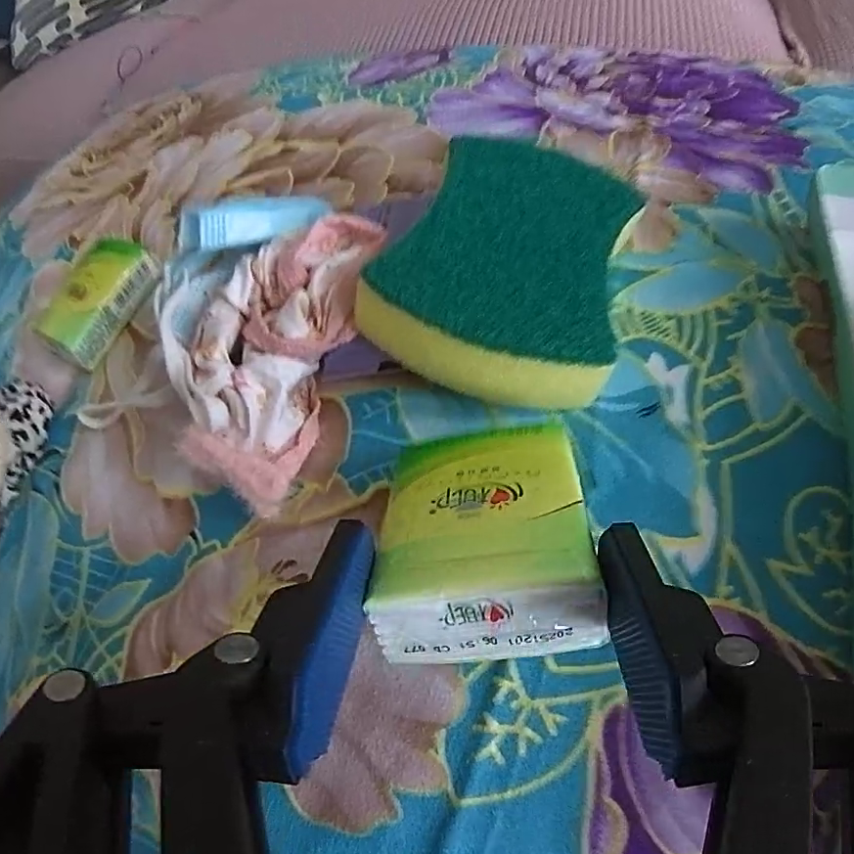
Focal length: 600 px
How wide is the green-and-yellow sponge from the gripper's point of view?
6.4 centimeters

